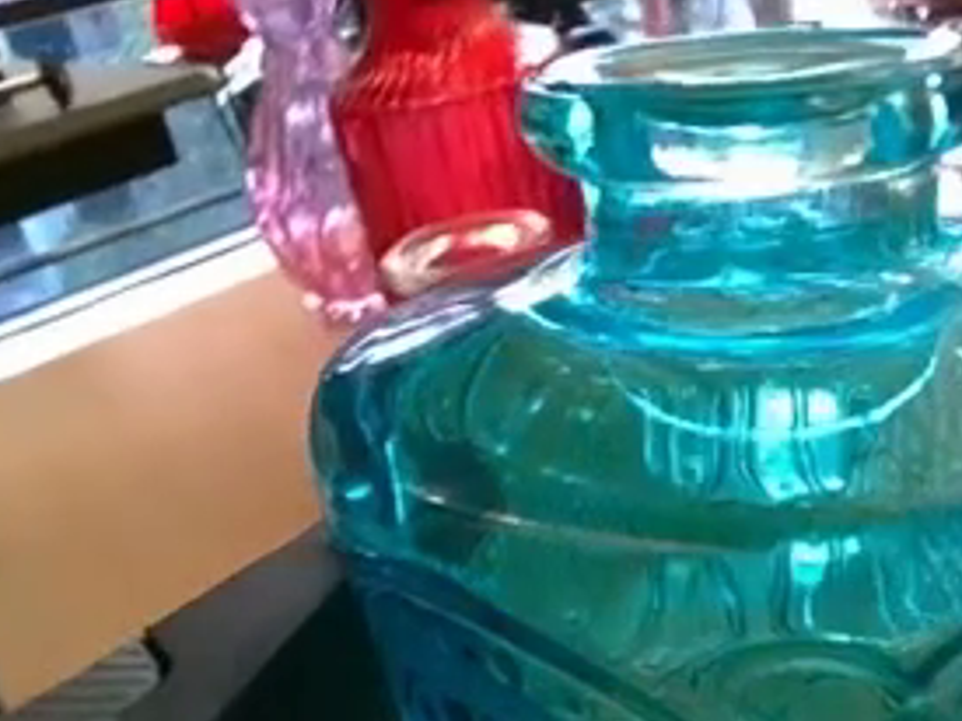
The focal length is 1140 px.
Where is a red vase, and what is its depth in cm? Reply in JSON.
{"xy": [442, 166], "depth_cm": 26.0}
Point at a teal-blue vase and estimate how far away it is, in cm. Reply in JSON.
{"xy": [792, 477], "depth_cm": 6.1}
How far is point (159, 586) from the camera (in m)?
0.251
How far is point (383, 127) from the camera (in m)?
0.259
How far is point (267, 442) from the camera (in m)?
0.304
